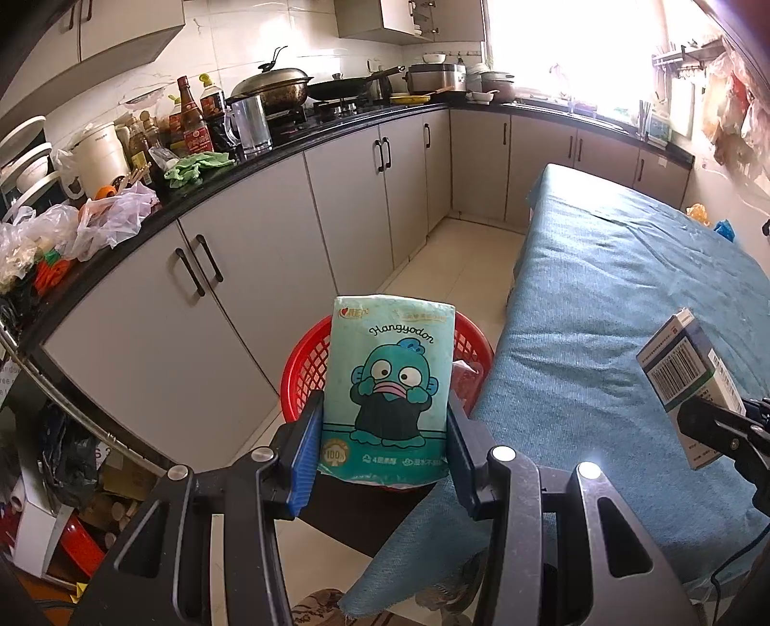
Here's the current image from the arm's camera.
Input: The gripper's maximum opening is 1 inch. Is the teal tissue pack at pixel (389, 374) narrow enough to go between the fingers? Reply YES or NO.
Output: NO.
Input: Seen from the camera, does the red basket at pixel (303, 372) appear farther or closer than the teal tissue pack at pixel (389, 374)?
Output: farther
